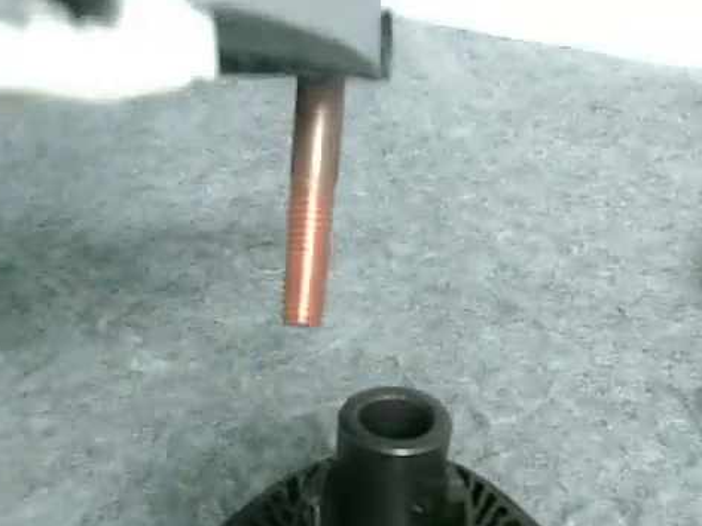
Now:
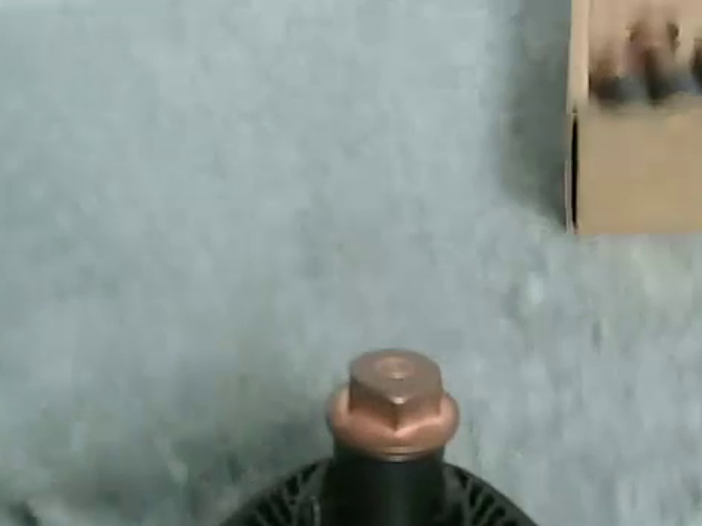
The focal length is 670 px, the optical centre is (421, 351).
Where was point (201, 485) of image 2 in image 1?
hidden
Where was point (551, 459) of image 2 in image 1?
out of view
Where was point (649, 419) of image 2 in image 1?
out of view
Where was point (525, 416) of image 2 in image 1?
[693, 513]
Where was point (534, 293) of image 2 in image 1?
out of view
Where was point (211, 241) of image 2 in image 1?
[413, 256]
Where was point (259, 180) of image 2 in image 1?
[467, 218]
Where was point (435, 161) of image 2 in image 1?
[639, 254]
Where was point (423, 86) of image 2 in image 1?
[638, 187]
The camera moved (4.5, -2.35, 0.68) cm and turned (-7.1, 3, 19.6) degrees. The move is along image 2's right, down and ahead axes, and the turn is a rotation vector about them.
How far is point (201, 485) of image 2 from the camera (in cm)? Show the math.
Same point in image 1: hidden, so can't triangulate
Depth by eye ≈ 20.1 cm
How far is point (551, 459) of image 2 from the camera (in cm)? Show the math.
Same point in image 1: out of view, so can't triangulate
Depth by eye ≈ 18.5 cm
